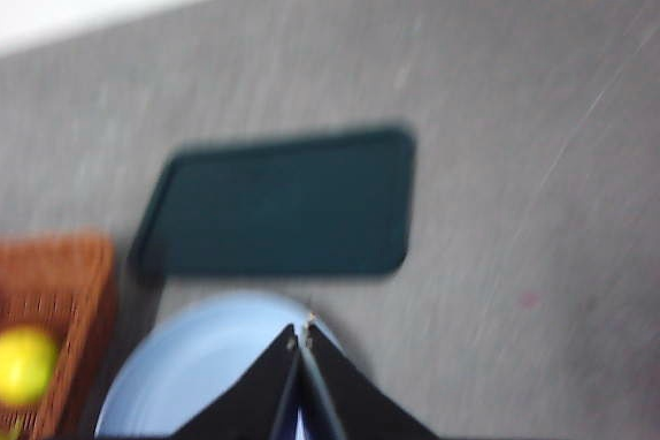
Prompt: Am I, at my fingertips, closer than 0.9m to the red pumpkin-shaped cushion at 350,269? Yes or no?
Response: can't see any red pumpkin-shaped cushion

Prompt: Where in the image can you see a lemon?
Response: 20,364

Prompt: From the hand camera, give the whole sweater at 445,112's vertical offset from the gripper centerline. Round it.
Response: not visible

